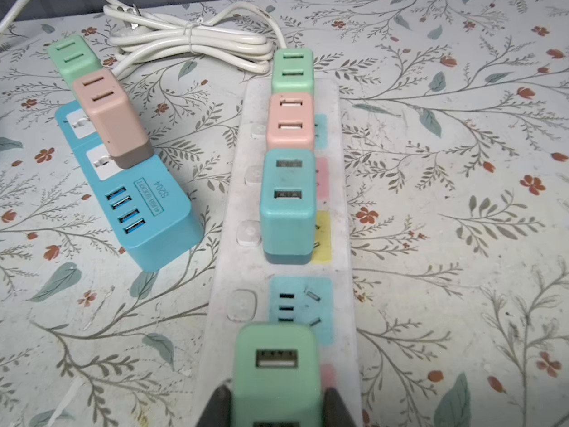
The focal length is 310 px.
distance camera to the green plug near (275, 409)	8 cm
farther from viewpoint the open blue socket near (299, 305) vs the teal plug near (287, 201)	The open blue socket
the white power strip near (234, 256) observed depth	18 cm
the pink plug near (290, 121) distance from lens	16 cm
